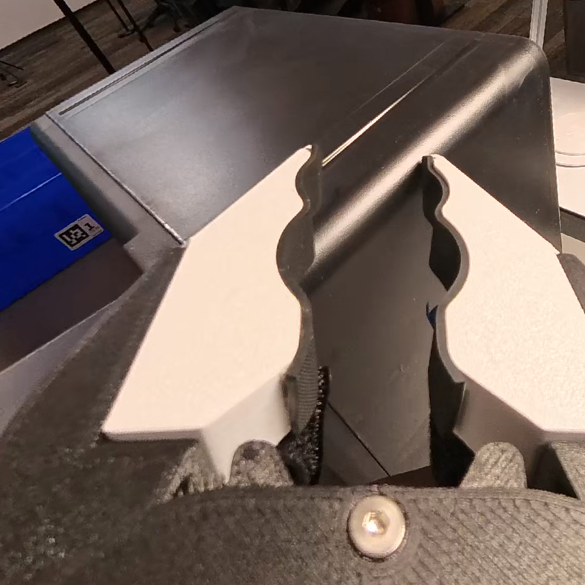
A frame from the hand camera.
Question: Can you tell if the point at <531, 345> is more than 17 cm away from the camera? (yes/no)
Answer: No.

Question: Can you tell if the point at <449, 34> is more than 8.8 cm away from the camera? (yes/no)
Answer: Yes.

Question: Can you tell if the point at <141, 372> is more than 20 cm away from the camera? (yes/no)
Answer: No.

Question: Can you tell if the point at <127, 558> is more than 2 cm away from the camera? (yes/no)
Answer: Yes.

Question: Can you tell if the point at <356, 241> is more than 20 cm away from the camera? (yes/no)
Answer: No.

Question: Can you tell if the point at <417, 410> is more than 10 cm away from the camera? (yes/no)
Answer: Yes.

